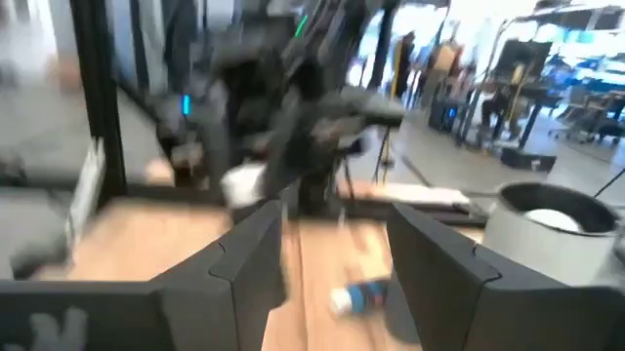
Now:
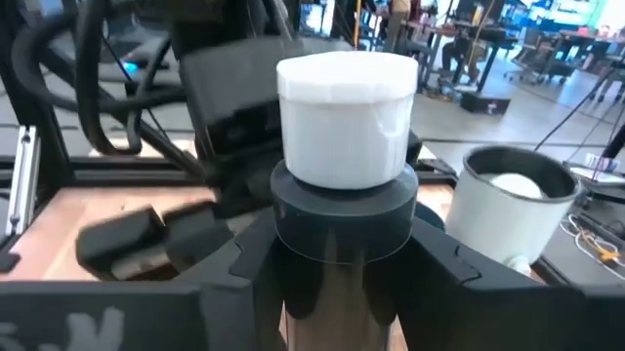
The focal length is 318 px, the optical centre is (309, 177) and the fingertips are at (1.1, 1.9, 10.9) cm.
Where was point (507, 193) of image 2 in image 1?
[539, 224]
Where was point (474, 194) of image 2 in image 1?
[505, 227]
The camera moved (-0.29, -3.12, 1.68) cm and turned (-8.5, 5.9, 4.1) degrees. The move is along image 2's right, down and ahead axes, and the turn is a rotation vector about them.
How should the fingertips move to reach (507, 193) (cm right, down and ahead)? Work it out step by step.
Match in image 1: (539, 224)
Lens distortion: small
With the camera's turn undone = (539, 224) rotated by (8.5, -5.9, -4.1) degrees = (492, 161)
Parallax in y = 161 - 193 = -32 px
Pixels from centre = 161 - 177 = -16 px
Depth = (focal length · move down - pixels from centre · move ahead) / parallax = (318 · (-3.12) - (-16) · 1.68) / (-32) = (-992.16 - (-26.88)) / (-32) = -965.28 / (-32) = 30.2 cm
Right of the camera ≈ 19.0 cm
Down from the camera ≈ 1.6 cm
From the fingertips = (right, down, depth) - fingertips = (19.0, 1.6, 30.2) - (1.1, 1.9, 10.9) = (17.9, -0.3, 19.3) cm
Between the fingers? no
